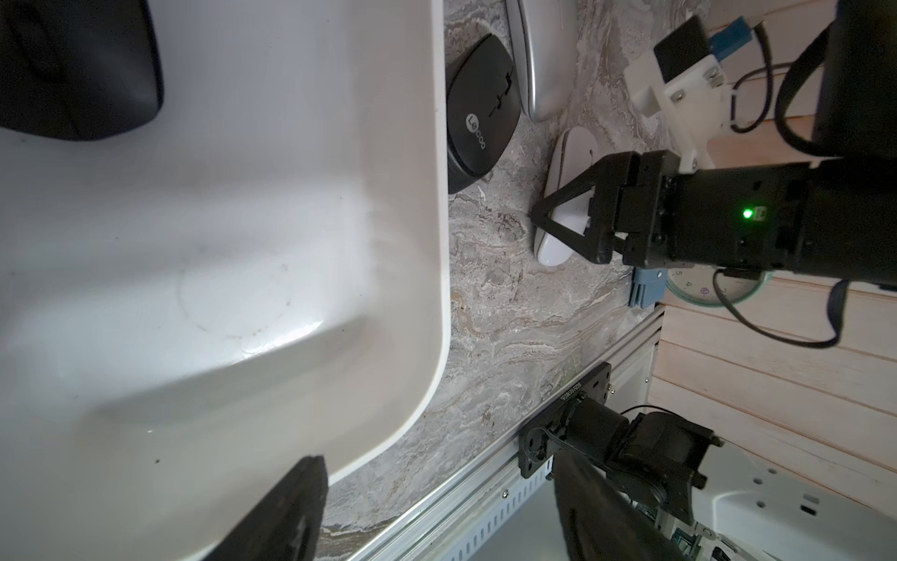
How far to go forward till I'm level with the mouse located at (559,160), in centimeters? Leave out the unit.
23.4
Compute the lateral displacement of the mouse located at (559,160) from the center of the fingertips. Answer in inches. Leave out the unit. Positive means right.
4.2
